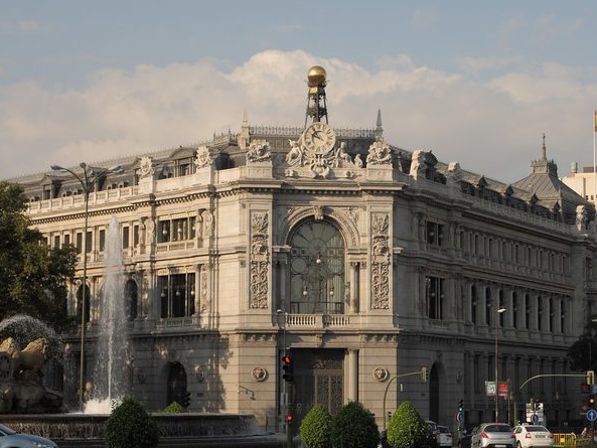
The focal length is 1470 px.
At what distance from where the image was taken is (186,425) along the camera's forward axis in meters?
53.6

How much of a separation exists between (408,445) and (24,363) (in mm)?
14649

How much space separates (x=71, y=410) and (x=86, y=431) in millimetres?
29762

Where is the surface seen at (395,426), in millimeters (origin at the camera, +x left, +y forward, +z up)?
(-3459, 52765, -7243)

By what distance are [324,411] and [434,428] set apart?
73.4ft

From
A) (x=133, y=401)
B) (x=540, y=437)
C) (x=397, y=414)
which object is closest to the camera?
(x=133, y=401)

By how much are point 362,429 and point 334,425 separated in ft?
3.27

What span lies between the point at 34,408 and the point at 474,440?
25106mm

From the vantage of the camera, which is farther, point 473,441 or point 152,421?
point 473,441

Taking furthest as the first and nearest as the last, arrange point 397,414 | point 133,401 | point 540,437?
point 540,437 → point 397,414 → point 133,401

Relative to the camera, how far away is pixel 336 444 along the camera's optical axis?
49.0 metres

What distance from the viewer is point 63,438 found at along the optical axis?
48670 millimetres

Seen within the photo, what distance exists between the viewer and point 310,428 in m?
50.0

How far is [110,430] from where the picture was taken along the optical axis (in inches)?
1748

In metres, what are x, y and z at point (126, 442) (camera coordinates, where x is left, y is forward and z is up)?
(5.16, 44.03, -6.55)

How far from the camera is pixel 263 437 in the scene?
181ft

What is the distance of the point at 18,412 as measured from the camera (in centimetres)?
5393

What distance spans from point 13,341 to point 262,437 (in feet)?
33.3

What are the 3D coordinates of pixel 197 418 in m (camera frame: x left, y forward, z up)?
(3.71, 54.13, -7.15)

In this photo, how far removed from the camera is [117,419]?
44.4 meters

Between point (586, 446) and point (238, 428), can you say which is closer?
point (238, 428)

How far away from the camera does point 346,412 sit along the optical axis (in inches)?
1937

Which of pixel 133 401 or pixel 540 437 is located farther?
pixel 540 437
